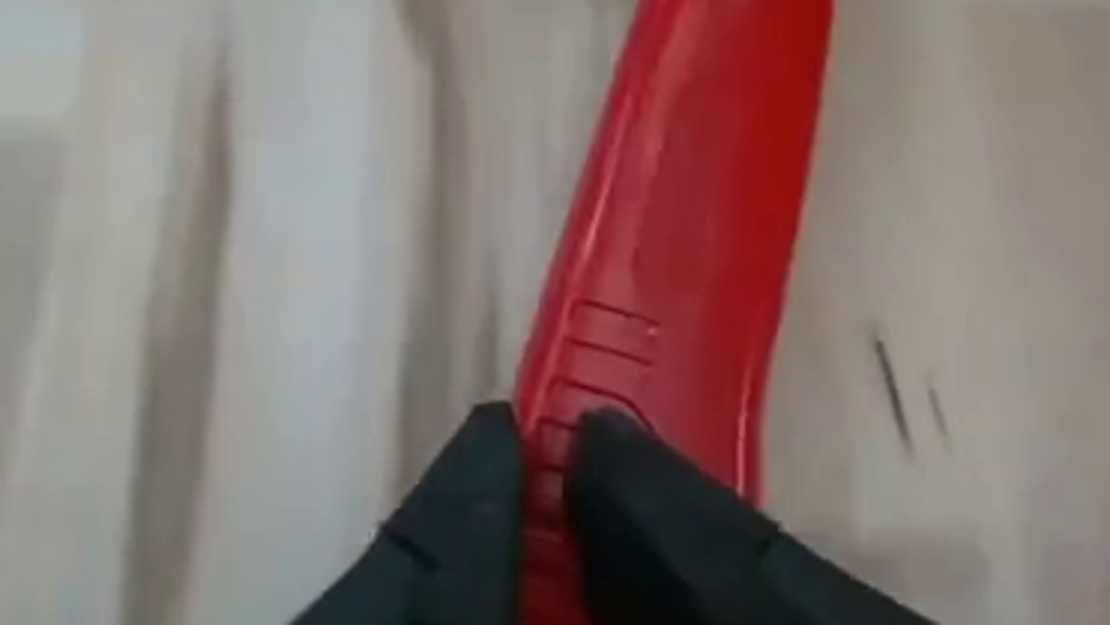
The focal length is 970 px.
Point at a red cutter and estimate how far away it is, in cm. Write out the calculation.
Pixel: (662, 300)
Edges: (546, 293), (777, 328)
Apparent size = √((777 − 546)² + (328 − 293)²) = 234 px
True size ≈ 2.8 cm
Depth = focal length × true size / apparent size = 970 × 2.8 / 234 = 11.6 cm
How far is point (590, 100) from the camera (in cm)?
13.1
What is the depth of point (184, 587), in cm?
11.3
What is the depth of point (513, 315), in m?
0.12
